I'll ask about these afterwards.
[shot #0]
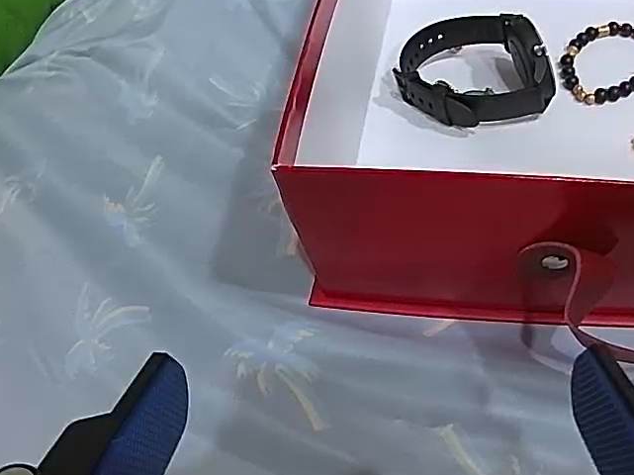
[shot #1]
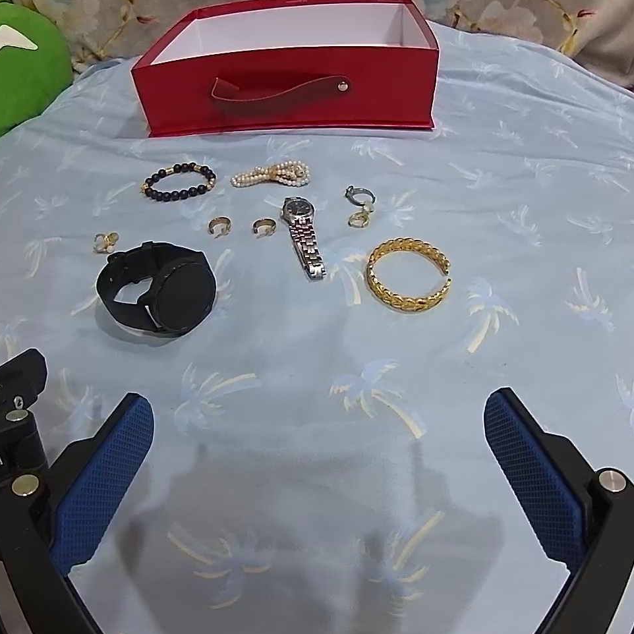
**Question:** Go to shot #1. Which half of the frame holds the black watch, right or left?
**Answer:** left

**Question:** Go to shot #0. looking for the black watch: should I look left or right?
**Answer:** right

